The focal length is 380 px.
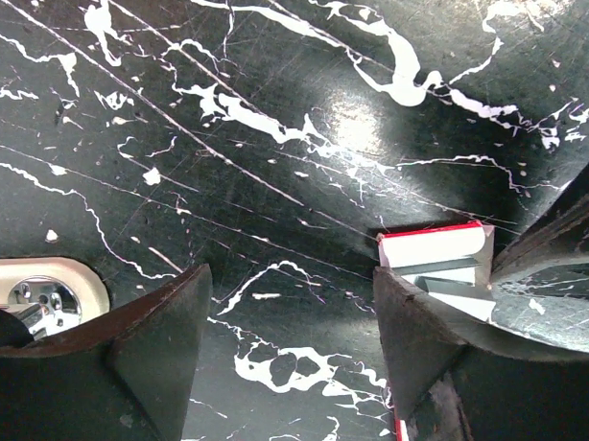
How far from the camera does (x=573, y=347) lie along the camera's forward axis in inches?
6.32

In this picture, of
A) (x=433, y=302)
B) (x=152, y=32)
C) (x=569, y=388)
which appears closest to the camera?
(x=569, y=388)

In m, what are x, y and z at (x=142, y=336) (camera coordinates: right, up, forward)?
(-0.035, -0.026, 0.084)

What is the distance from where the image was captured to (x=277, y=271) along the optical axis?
0.499 ft

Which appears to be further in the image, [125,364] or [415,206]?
[415,206]

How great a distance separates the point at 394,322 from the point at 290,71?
94 millimetres

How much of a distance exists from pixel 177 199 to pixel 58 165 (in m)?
0.05

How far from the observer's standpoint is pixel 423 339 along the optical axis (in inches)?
3.69

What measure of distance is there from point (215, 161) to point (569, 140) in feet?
0.44

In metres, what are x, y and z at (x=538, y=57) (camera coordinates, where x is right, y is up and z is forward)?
(0.088, 0.059, 0.134)

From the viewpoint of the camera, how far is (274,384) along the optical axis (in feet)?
0.54

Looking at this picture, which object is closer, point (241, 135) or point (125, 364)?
point (125, 364)

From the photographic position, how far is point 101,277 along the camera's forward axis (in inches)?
6.01

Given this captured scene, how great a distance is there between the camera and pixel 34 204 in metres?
0.15

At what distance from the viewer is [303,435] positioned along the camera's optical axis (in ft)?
0.56

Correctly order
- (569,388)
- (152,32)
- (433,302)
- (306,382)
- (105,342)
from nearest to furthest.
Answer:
1. (569,388)
2. (105,342)
3. (433,302)
4. (152,32)
5. (306,382)

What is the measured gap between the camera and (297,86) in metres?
0.14

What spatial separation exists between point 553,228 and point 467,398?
6.7 centimetres

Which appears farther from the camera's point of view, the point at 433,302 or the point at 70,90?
the point at 70,90

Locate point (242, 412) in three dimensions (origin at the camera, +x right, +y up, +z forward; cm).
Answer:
(-2.4, -8.7, 16.8)

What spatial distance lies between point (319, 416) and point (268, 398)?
2.5 centimetres

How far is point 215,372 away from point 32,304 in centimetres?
7.6

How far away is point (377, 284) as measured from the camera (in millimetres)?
144
